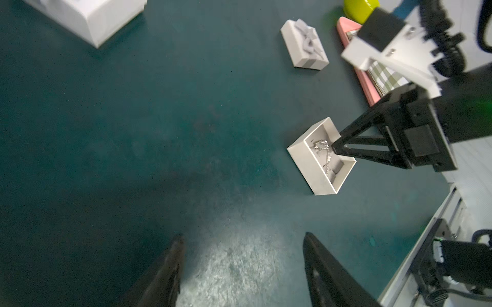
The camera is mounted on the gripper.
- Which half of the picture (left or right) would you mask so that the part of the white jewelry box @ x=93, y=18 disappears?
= left
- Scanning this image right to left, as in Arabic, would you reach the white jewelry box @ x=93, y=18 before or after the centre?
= after
